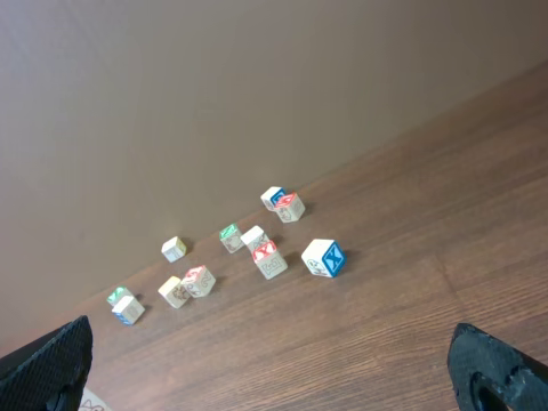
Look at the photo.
Would a move to the left bring the gripper in line with the small wooden cube at pixel 199,280? Write 1 for yes and 0 for no.
1
Advance the TCP 8 inches along its approach direction: would it remain short of the small wooden cube at pixel 199,280? Write 1 for yes and 0 for no.
1
